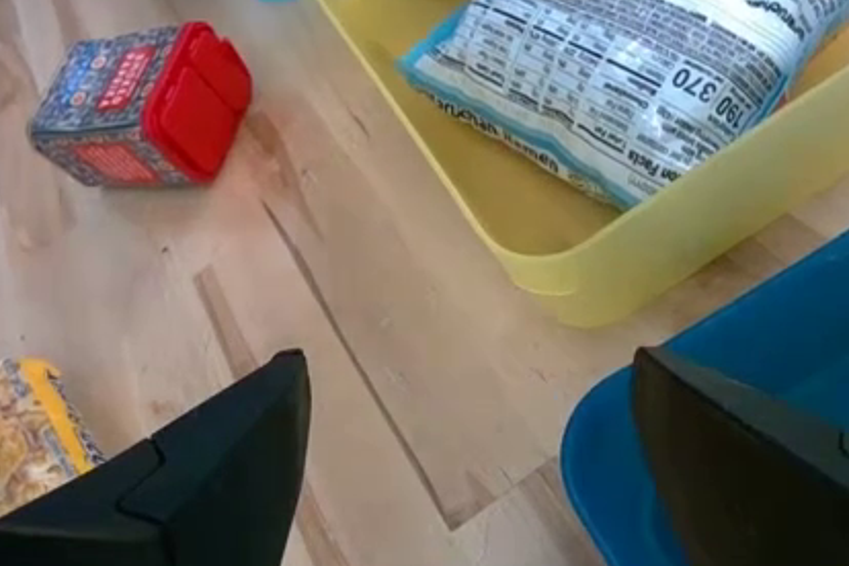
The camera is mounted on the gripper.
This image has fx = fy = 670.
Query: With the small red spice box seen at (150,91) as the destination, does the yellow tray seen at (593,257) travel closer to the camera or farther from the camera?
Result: farther
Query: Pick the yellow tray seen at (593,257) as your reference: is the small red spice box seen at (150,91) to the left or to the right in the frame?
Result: left
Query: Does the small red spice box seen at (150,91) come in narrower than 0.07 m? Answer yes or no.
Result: no
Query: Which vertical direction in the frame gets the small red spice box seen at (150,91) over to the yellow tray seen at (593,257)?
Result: down
